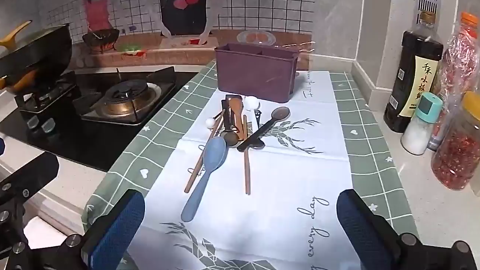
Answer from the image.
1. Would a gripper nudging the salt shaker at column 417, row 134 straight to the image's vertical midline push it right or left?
Left.
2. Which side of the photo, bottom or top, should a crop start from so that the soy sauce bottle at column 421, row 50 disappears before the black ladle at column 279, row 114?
Top.
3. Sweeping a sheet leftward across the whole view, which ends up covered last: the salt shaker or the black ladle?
The black ladle.
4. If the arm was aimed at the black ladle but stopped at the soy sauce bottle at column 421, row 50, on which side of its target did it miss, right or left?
Right.
